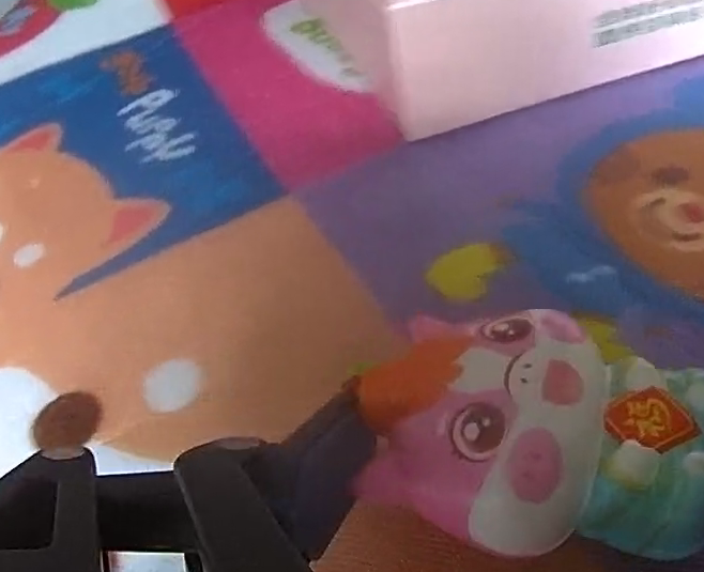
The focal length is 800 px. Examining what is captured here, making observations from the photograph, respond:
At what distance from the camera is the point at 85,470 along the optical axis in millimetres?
97

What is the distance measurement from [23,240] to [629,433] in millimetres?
228

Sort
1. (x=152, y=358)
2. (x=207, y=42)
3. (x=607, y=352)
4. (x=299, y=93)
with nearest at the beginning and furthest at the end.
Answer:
1. (x=607, y=352)
2. (x=152, y=358)
3. (x=299, y=93)
4. (x=207, y=42)

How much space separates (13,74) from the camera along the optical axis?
38.1 centimetres

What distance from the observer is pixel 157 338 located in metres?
0.224

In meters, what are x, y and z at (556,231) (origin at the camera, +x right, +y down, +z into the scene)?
(0.058, -0.015, 0.223)

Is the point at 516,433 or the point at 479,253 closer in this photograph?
the point at 516,433

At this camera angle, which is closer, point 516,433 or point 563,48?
point 516,433

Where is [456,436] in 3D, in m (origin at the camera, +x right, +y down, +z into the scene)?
(0.016, 0.024, 0.124)

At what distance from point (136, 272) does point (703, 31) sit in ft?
0.727

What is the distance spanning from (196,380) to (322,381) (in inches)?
1.38

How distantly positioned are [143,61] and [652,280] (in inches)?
10.51

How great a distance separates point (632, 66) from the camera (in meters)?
0.273

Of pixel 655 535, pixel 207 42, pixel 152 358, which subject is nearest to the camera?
pixel 655 535

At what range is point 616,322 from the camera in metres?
0.193

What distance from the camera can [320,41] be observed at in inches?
13.56

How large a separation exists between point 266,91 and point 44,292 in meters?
0.125

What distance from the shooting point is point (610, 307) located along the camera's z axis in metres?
0.197

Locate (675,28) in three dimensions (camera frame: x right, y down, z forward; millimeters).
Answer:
(117, -95, 268)

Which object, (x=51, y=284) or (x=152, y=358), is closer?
(x=152, y=358)

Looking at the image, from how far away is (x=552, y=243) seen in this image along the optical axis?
220 mm

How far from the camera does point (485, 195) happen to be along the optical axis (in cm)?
24.2

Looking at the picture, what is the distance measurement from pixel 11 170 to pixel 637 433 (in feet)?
0.916
